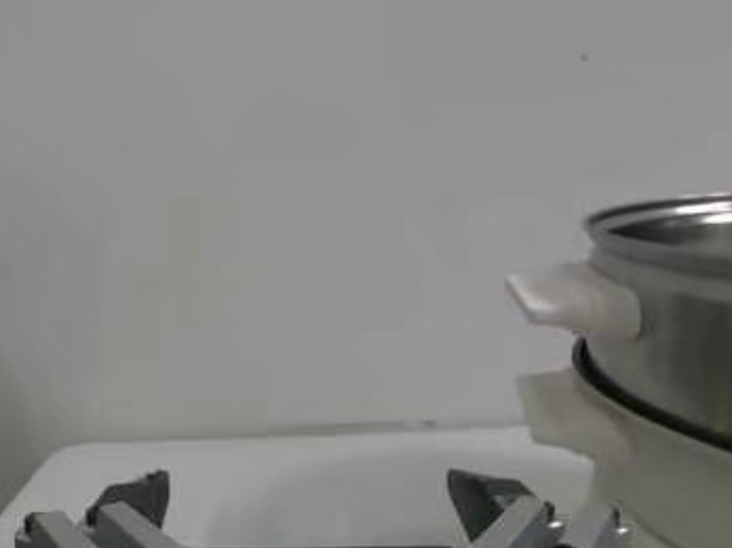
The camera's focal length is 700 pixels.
What distance is there between the spot at pixel (294,159) and the spot at pixel (363,388), in mm? Answer in JSON.
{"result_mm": 222}
What is the distance between the spot at pixel (193,205) and the spot at pixel (730,68), measured point to point, in mm? Answer in JSON.
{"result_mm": 468}
From the camera, how far is the spot at pixel (201,256), in mm? Answer in JSON.
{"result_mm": 629}
